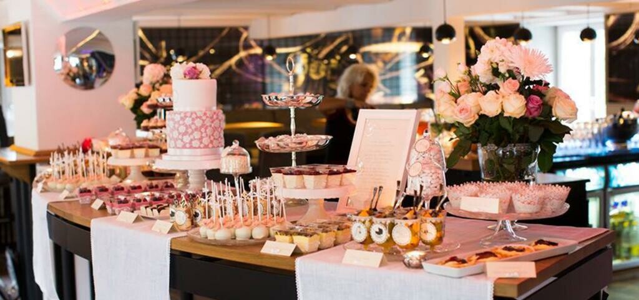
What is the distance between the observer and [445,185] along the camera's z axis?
285cm

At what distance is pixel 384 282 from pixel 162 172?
8.76 feet

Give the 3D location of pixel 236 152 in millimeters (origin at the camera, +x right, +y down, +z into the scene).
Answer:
(-330, 11, 3441)

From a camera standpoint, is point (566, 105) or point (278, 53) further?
point (278, 53)

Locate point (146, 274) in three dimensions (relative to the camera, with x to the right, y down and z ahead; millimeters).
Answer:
(-634, 454, 3154)

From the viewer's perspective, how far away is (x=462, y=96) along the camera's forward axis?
2.89 meters

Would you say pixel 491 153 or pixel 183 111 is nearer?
pixel 491 153

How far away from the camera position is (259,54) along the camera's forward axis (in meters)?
15.5

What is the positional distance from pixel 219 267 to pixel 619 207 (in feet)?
16.1

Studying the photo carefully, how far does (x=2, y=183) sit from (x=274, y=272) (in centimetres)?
604

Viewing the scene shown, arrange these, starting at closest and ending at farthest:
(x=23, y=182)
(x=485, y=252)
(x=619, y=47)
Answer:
(x=485, y=252) < (x=23, y=182) < (x=619, y=47)

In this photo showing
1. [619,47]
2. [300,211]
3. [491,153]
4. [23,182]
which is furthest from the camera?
[619,47]

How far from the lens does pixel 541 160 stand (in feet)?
9.63

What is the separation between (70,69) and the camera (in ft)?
20.9

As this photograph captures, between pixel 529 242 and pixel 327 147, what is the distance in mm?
4057

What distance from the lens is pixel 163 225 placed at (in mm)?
3176

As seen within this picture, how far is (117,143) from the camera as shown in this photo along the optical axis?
14.7 ft

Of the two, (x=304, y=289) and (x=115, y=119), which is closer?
(x=304, y=289)

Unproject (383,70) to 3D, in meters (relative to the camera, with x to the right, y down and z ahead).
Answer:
(1.04, -1.28, 14.02)

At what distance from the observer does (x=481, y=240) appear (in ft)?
8.87

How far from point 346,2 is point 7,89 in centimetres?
502

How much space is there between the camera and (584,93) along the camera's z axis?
14.2 metres

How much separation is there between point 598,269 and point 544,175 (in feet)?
7.88
